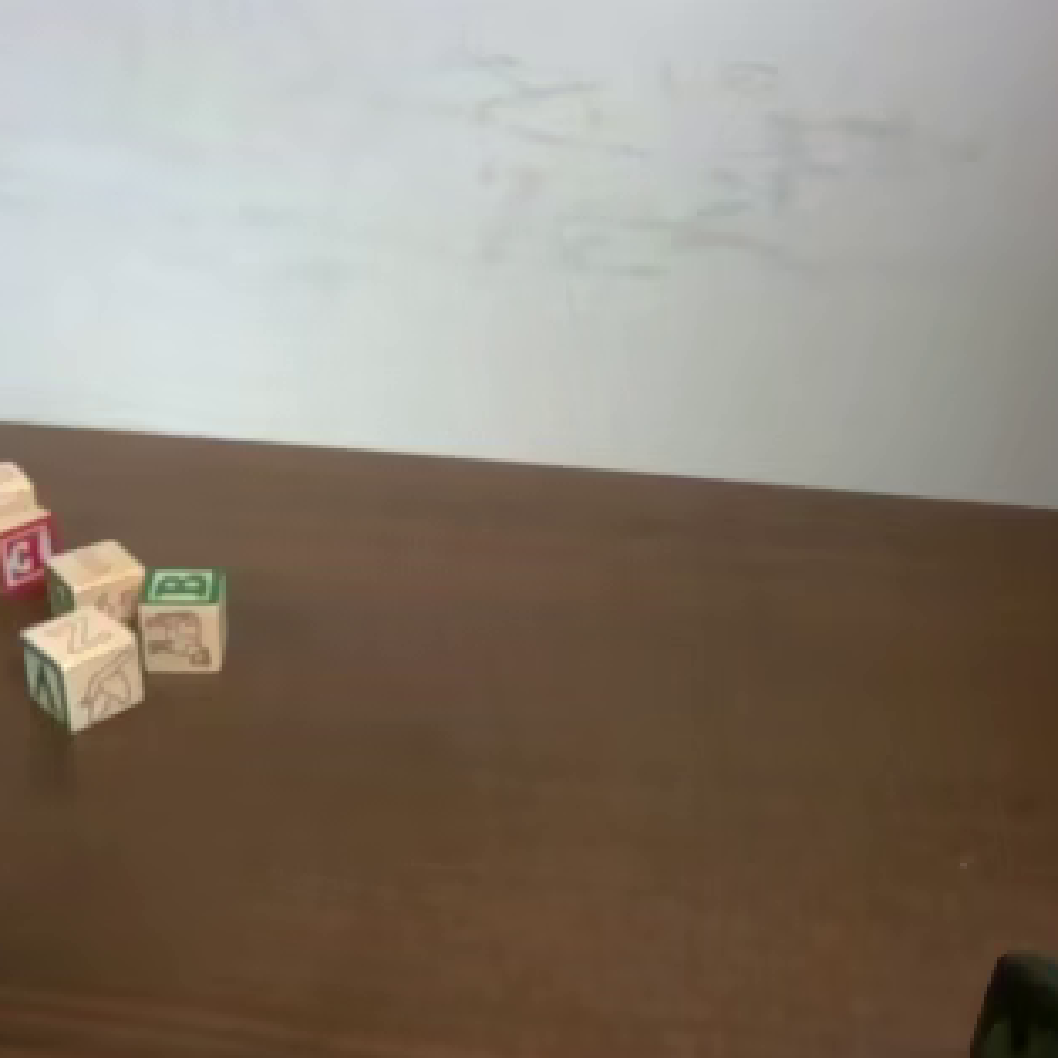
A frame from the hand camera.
Operator: Not the length, the width: how wide is the pale block located at x=75, y=651?
Robot: 4.2 cm.
Operator: Tell me how far into the scene the pale block located at x=75, y=651 sits, measured from the camera.
Robot: 38.1 cm.
